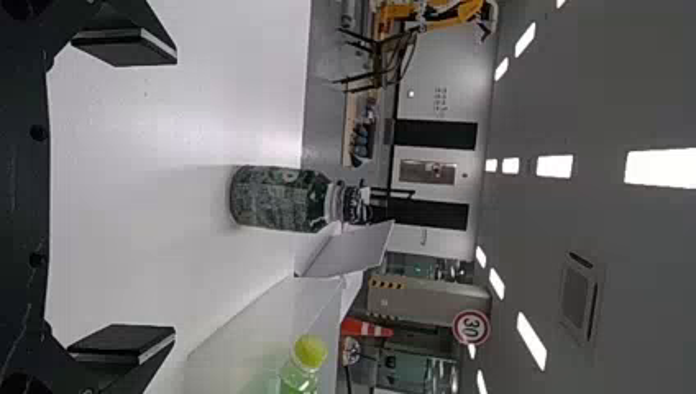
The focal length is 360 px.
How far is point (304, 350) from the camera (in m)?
0.317
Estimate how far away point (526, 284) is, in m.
5.211
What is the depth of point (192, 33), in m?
0.290
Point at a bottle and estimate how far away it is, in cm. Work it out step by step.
Location: (307, 355)
Edges: (288, 362), (318, 371)
Size in pixels = √((318 − 288)² + (371 − 362)²) = 31 px
Actual size ≈ 2.8 cm
Depth = focal length × actual size / size in pixels = 360 × 2.8 / 31 = 32.5 cm
